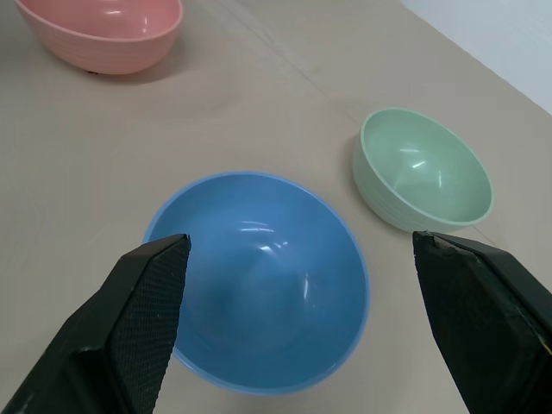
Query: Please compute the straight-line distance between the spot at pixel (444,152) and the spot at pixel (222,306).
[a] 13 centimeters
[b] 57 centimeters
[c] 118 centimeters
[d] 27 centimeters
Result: [d] 27 centimeters
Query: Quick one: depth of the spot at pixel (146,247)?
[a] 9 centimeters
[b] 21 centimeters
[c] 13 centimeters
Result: [a] 9 centimeters
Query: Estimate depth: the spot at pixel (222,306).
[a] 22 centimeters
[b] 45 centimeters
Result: [a] 22 centimeters
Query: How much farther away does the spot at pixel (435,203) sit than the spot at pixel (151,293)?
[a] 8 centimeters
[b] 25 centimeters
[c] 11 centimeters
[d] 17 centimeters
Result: [b] 25 centimeters
